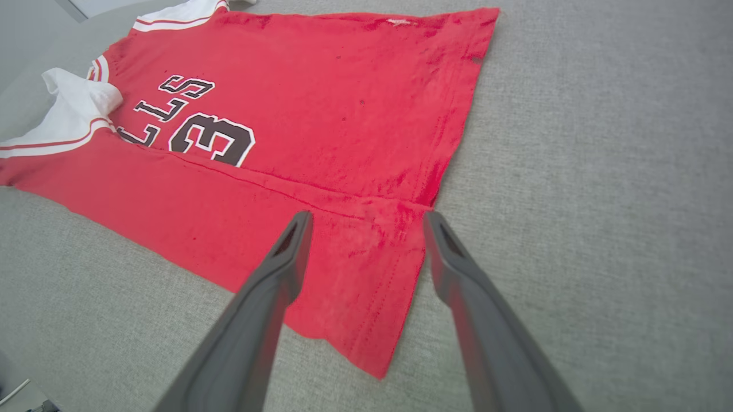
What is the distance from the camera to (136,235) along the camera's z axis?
0.205 meters

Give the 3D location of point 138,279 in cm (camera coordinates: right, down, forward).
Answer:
(-16.4, 5.2, 19.7)

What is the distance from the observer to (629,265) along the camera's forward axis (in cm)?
13.7

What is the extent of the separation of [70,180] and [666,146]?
0.451 meters

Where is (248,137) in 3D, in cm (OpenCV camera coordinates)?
(-9.3, -5.4, 22.0)

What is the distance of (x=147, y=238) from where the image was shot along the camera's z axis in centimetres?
20.2

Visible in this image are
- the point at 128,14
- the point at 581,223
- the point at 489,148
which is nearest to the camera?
the point at 581,223

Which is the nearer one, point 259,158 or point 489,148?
point 489,148

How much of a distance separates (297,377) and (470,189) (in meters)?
0.144

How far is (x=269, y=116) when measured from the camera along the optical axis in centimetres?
22.5

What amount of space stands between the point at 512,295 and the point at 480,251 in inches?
1.04

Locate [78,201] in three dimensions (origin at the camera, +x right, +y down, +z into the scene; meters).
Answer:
(-0.248, -0.004, 0.231)

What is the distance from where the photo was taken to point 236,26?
1.004 ft

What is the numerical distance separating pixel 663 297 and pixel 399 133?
0.164 metres

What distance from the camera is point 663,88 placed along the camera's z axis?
0.172 m

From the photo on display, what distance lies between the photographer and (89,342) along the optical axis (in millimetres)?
193

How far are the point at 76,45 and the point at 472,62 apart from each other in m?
0.620

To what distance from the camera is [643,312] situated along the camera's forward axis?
12.9 cm

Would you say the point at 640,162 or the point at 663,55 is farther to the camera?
the point at 663,55

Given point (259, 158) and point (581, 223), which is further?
point (259, 158)

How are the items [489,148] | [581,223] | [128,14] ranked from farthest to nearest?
[128,14] → [489,148] → [581,223]

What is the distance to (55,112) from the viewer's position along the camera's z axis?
28.5 centimetres

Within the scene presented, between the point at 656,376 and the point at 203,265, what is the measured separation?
24.8cm
